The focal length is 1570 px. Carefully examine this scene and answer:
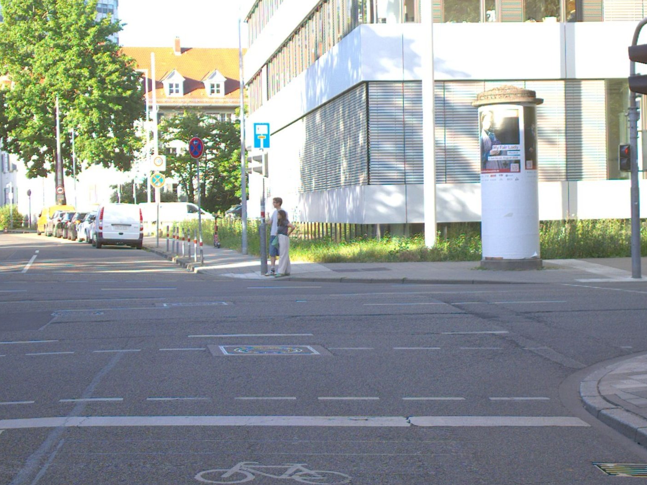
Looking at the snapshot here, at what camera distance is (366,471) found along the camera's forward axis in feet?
31.0

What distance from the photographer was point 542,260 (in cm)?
3616

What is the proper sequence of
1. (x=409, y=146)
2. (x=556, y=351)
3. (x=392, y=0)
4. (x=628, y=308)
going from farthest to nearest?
(x=392, y=0) > (x=409, y=146) > (x=628, y=308) > (x=556, y=351)

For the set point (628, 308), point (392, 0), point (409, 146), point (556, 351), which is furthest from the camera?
point (392, 0)

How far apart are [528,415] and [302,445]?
239cm

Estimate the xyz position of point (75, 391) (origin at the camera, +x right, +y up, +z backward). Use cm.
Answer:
(-211, -126, -1330)

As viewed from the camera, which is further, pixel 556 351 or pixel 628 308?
pixel 628 308

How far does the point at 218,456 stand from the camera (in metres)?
9.83

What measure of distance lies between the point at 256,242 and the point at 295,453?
131 feet

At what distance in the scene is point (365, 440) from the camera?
10664 mm

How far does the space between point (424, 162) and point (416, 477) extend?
38122mm

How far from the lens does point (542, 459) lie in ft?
33.1

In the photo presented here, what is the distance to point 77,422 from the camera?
37.2ft

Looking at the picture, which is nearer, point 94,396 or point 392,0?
point 94,396

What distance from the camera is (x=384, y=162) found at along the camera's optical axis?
47.0m

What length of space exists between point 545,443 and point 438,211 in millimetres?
36603

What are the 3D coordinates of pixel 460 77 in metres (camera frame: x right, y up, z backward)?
(4.11, 4.93, -47.14)

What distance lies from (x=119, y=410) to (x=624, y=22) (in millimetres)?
38059

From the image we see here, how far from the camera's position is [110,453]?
997 centimetres

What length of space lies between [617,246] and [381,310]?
18627mm

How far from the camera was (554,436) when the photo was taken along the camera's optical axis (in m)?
11.0

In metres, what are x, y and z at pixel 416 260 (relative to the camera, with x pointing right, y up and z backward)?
(2.36, -0.46, -39.89)

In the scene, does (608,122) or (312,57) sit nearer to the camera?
(608,122)
